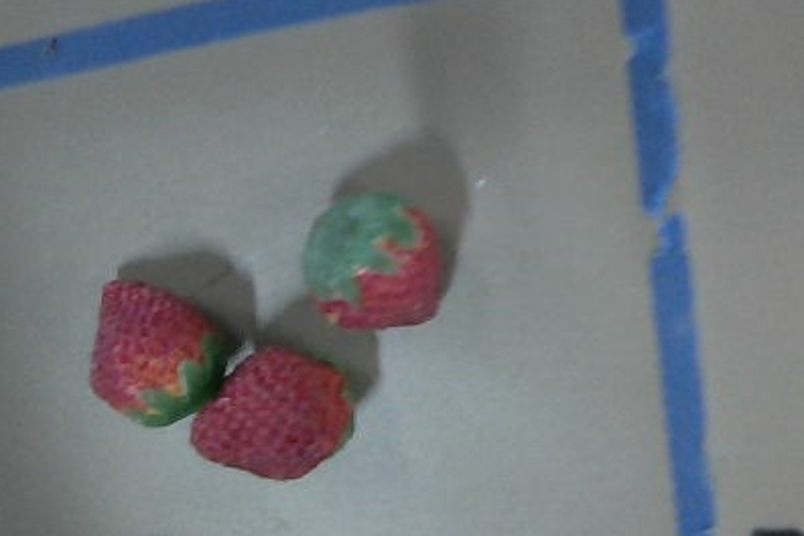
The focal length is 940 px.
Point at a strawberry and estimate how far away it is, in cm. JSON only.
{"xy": [281, 417], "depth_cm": 21.7}
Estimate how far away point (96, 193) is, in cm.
23.7
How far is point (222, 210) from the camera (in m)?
0.234
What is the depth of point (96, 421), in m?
0.255
